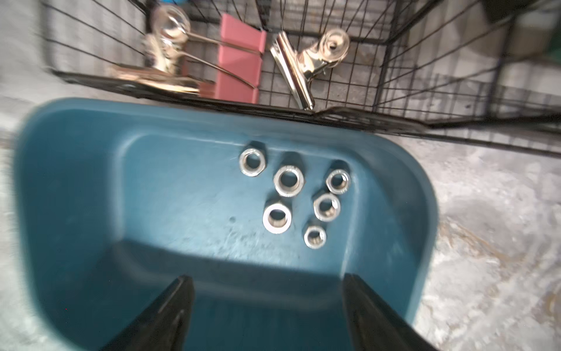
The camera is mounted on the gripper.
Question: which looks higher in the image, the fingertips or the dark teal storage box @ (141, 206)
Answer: In the image, the dark teal storage box @ (141, 206) appears higher than the fingertips.

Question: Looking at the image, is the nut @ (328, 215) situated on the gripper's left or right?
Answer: In the photo, the nut @ (328, 215) is found to the right of the gripper.

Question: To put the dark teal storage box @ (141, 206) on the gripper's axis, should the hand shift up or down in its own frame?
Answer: To aim directly at the dark teal storage box @ (141, 206), the end effector must shift, in its own frame, down.

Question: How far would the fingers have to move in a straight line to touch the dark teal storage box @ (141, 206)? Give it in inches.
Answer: The gap from the gripper tips to the dark teal storage box is around 6.2 in.

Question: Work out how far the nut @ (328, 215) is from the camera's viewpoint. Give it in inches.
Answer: Judging by eye, the nut @ (328, 215) is 6.7 in from the camera.

